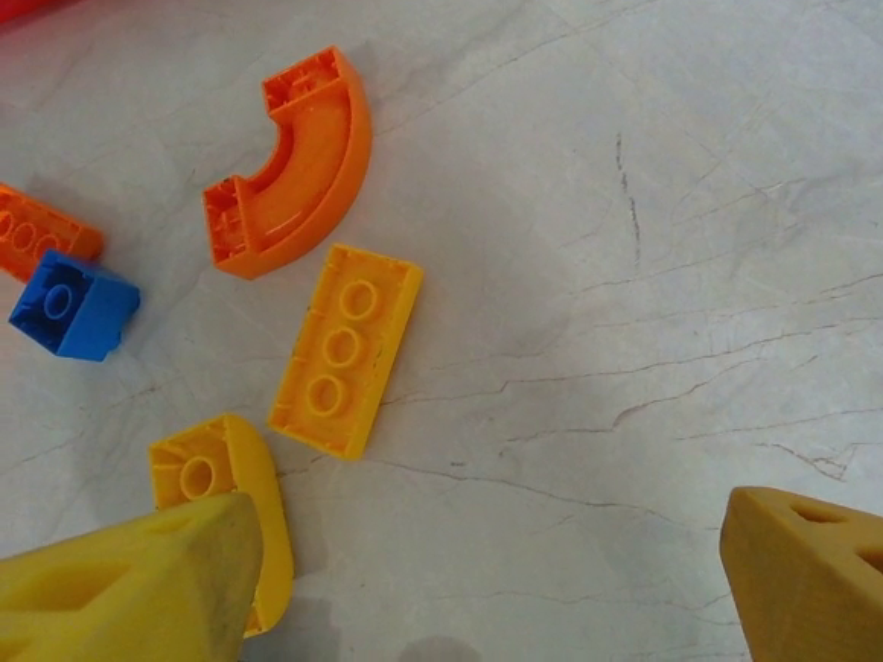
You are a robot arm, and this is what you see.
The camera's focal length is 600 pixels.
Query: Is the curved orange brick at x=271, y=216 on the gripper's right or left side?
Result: left
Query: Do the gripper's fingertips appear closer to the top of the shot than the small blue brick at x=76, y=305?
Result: no
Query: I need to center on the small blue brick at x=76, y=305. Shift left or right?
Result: left
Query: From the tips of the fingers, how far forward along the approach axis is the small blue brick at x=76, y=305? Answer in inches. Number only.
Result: 5
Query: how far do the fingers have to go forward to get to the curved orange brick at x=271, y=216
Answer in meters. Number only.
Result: 0.13
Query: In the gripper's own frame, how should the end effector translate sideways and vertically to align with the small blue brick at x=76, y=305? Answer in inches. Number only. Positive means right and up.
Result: -6, -1
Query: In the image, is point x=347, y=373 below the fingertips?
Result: no
